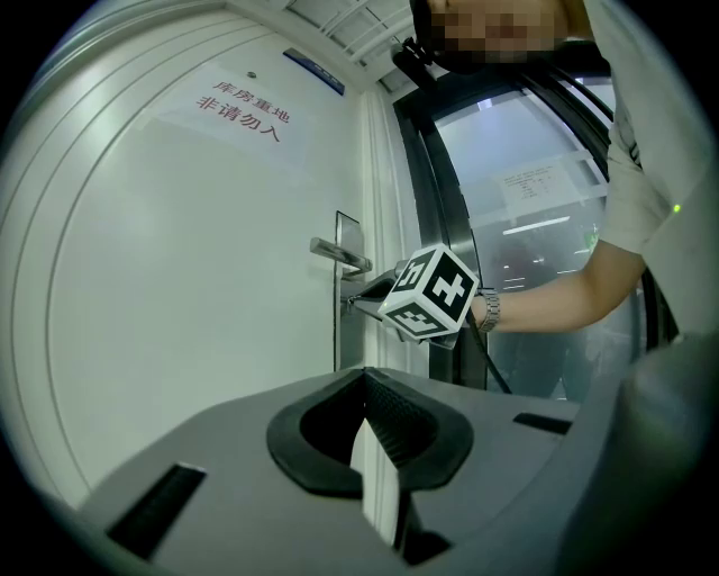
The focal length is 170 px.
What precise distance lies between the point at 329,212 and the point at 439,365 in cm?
58.5

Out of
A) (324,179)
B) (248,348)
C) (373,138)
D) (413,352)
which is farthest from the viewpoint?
(373,138)

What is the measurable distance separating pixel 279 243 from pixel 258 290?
82 millimetres

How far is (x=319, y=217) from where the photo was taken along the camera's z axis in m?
0.317

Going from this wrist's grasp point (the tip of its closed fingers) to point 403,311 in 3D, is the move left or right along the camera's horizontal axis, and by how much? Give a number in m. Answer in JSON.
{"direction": "right", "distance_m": 0.036}

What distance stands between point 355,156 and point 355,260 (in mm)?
379

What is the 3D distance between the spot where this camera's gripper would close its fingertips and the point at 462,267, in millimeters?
131

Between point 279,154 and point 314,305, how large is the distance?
0.298 metres

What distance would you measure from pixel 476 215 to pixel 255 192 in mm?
759

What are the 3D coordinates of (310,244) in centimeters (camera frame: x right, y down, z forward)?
(-6.9, -6.0, 23.2)

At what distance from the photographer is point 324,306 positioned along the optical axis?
29.9cm

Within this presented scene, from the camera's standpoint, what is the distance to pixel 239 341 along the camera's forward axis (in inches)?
7.49

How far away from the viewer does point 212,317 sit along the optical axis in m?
0.170

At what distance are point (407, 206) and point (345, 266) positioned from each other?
1.261ft

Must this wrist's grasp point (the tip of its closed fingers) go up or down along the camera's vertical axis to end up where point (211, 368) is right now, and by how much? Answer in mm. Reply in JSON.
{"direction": "down", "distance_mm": 46}

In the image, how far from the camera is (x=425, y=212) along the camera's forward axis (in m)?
0.633

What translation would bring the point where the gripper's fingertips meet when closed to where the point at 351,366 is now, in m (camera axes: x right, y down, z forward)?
(-0.024, 0.102, 0.205)

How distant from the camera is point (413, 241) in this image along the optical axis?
0.550 metres

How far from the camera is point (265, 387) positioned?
0.661ft

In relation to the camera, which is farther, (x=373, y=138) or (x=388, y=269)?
(x=373, y=138)

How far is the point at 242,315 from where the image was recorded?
0.651ft

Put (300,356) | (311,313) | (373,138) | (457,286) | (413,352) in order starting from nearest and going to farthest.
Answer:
(457,286) → (300,356) → (311,313) → (413,352) → (373,138)

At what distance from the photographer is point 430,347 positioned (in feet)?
1.804

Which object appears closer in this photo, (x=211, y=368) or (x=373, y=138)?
(x=211, y=368)

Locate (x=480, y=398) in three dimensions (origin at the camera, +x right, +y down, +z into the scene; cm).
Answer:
(5.6, 5.1, 6.0)

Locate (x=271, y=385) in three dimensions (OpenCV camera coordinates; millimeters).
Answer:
(-126, 141, 208)
